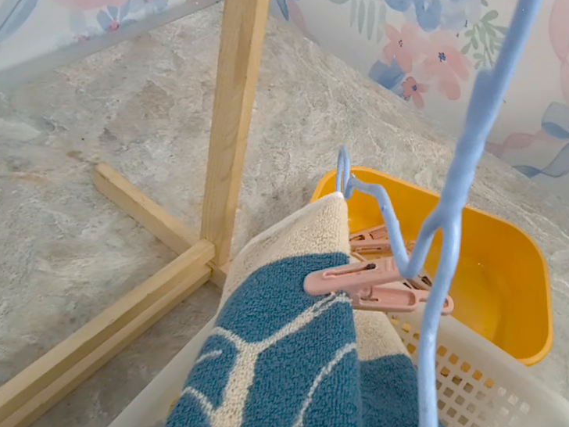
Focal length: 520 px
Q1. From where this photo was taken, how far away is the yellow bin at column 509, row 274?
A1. 531 mm

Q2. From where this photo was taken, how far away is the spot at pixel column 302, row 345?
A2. 237 mm

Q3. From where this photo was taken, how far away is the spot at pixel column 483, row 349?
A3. 364 mm

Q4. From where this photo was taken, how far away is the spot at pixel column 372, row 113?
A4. 713 mm

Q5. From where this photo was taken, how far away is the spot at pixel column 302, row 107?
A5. 690 mm

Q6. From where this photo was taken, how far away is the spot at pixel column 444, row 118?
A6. 794 mm

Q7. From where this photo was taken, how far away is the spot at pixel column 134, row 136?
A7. 604 mm

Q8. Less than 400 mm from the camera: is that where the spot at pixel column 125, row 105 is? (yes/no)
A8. No

